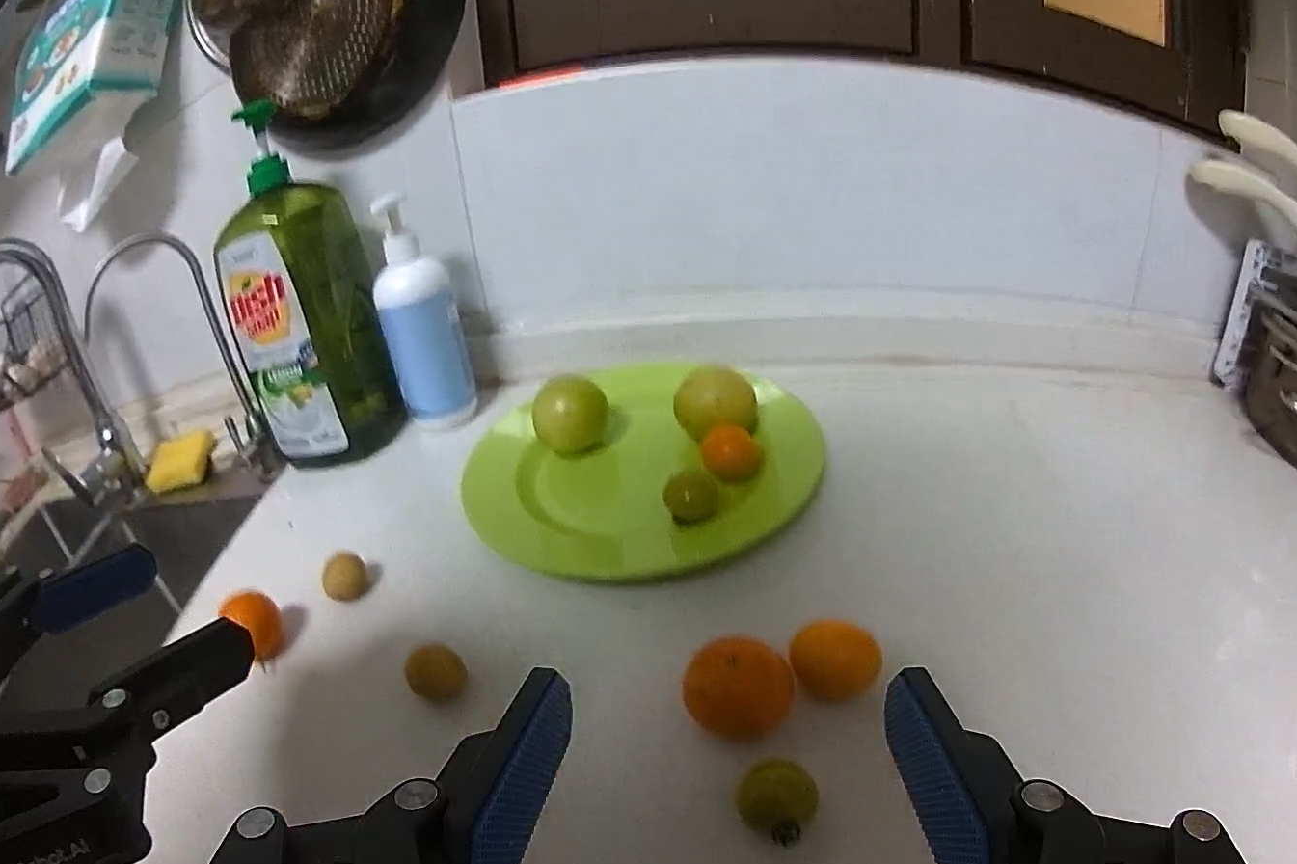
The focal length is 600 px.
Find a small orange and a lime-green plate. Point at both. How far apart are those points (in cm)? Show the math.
Small orange: at (255, 616), depth ≈ 24.0 cm
Lime-green plate: at (547, 517), depth ≈ 33.0 cm
Offset in the image plane ≈ 15.8 cm
Depth offset = 33.0 - 24.0 = 9.0 cm
Total distance = √(offset in the image plane² + depth offset²) = √(15.8² + 9.0²) = 18.2 cm
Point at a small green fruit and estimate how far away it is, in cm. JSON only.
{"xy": [776, 796], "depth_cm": 18.7}
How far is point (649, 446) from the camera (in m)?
0.385
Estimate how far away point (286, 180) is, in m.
0.290
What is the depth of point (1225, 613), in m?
0.251
